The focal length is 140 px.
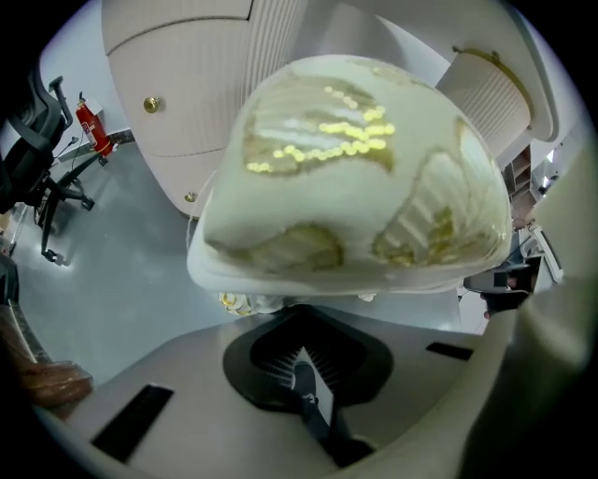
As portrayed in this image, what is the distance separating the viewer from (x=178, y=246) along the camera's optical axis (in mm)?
365

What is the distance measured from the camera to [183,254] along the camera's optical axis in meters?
0.361

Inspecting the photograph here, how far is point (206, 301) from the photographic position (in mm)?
328

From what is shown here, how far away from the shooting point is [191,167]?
0.224 m

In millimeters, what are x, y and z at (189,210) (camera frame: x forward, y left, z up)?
(341, 318, 80)

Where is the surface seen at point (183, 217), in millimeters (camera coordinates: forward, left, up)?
(407, 404, 71)

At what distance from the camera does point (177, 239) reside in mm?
372

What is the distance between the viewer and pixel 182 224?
1.298 ft

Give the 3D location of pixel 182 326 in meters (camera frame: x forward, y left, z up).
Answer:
(0.279, 0.319, -0.243)

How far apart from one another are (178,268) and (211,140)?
364mm

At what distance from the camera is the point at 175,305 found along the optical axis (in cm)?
29.7

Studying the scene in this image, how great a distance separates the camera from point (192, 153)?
201mm

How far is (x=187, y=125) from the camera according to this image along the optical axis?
15.3 centimetres

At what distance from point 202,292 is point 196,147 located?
1.169ft
